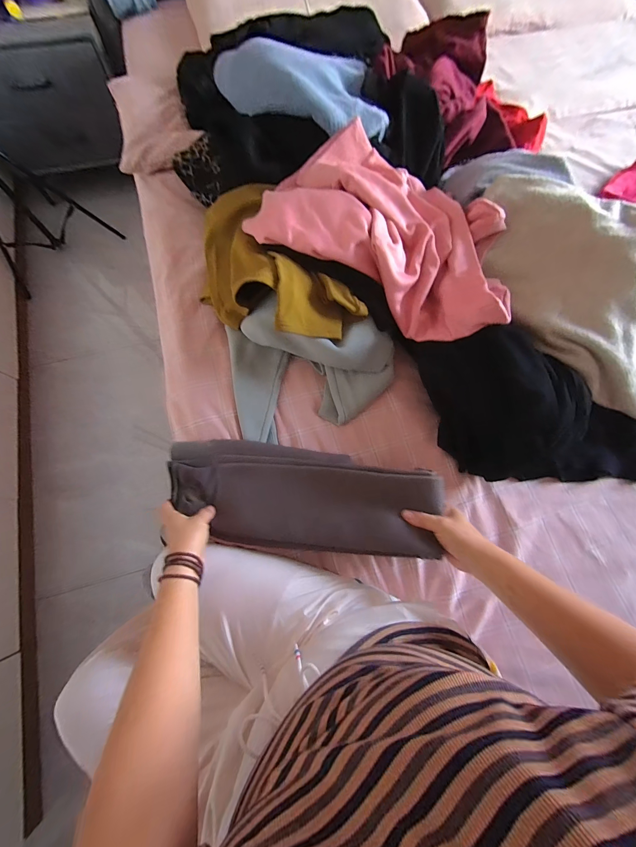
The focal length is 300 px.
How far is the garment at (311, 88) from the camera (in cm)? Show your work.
Edge pixels: (213, 74), (388, 117)
Actual span: about 34.2 cm
Apparent span = sqrt((388 - 213)^2 + (117 - 74)^2) = 180 px
Depth = focal length * actual span / apparent span = 300 * 34.2 / 180 = 57.0 cm
